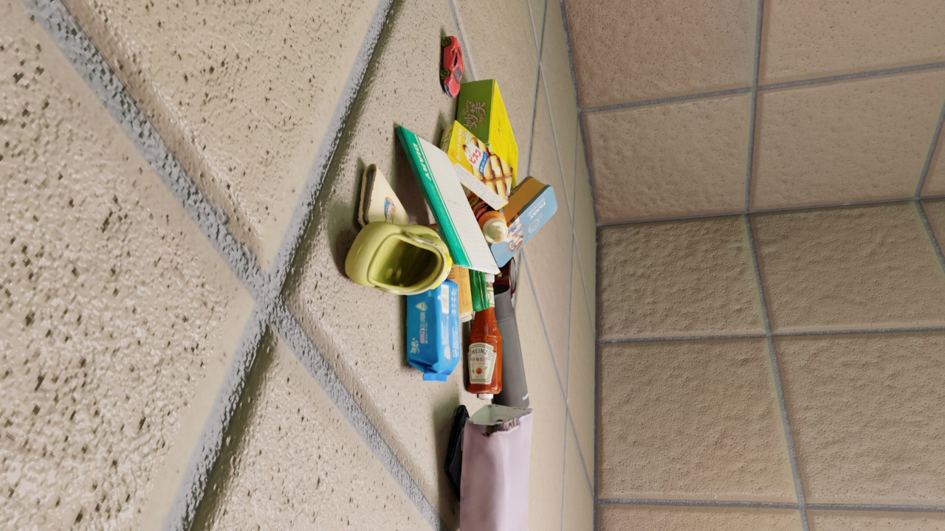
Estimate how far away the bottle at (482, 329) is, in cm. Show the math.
Opposite edges: (484, 274), (484, 398)
Actual size ~ 21.4 cm
Size in the image = 398 - 274 = 124 px
Focal length ~ 680 px
Distance = focal length * actual size / size in the image = 680 * 21.4 / 124 = 117.4 cm
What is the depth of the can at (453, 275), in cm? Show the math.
Opposite edges: (435, 223), (467, 321)
Actual size ~ 15.1 cm
Size in the image = sqrt((467 - 435)**2 + (321 - 223)**2) = 103 px
Distance = focal length * actual size / size in the image = 680 * 15.1 / 103 = 99.7 cm
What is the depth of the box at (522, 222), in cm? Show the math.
Opposite edges: (550, 185), (489, 248)
Actual size ~ 16.4 cm
Size in the image = sqrt((550 - 489)**2 + (248 - 185)**2) = 88 px
Distance = focal length * actual size / size in the image = 680 * 16.4 / 88 = 126.7 cm
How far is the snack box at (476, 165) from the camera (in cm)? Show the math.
Opposite edges: (442, 135), (509, 194)
Actual size ~ 14.7 cm
Size in the image = sqrt((509 - 442)**2 + (194 - 135)**2) = 89 px
Distance = focal length * actual size / size in the image = 680 * 14.7 / 89 = 112.3 cm
